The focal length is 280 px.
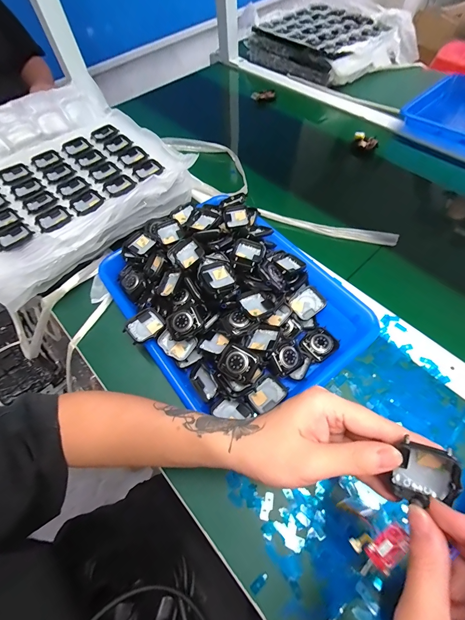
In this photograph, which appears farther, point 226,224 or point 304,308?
point 226,224

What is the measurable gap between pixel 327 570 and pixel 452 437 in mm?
188

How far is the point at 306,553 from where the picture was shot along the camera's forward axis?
263 mm

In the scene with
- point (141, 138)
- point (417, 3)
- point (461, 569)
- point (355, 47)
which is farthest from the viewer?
point (417, 3)

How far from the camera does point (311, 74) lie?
27.89 inches

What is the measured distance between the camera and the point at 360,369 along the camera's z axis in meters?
0.344

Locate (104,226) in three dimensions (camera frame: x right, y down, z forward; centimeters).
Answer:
(-18.8, -12.3, 40.9)

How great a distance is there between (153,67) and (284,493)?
1.590 m

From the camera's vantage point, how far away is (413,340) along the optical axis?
356 millimetres

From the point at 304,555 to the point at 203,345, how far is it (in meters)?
0.229

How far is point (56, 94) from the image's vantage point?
20.69 inches

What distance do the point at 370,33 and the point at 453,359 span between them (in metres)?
0.802

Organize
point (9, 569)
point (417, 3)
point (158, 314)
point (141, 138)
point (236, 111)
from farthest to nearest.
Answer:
point (417, 3) → point (236, 111) → point (141, 138) → point (158, 314) → point (9, 569)

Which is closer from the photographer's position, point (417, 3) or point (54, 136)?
point (54, 136)

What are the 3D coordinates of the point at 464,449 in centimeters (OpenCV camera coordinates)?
(24.7, 14.9, 29.5)

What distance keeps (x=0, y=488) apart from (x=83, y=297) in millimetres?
265

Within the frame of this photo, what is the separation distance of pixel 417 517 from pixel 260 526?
158 mm

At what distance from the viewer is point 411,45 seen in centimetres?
69.3

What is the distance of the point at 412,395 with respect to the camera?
1.063 ft

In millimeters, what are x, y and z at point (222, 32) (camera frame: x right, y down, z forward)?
(-25, -715, 715)

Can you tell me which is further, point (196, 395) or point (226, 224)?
point (226, 224)

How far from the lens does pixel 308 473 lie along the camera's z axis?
19.0 centimetres

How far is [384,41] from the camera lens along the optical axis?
66.7cm
